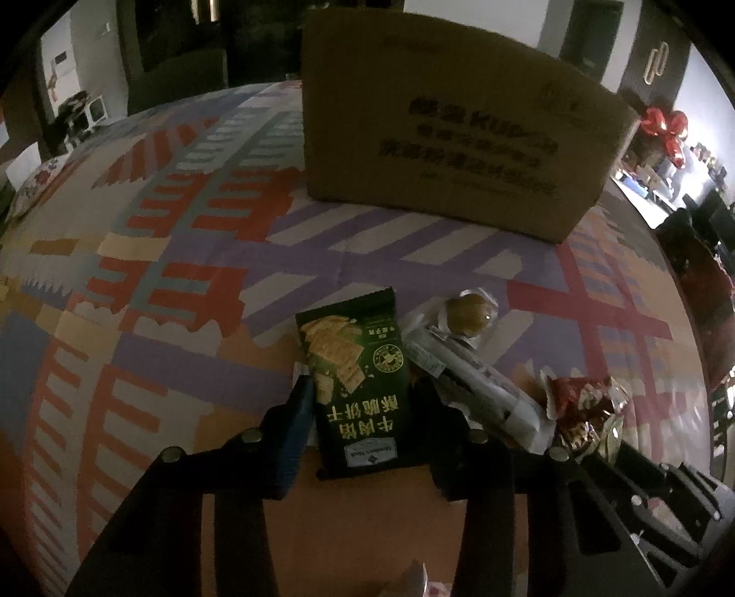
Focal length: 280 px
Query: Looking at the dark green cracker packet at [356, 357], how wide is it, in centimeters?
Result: ~4.0 cm.
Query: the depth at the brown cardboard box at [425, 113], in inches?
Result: ~5.3 in.
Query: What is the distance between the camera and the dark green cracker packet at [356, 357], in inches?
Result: ~4.9 in.
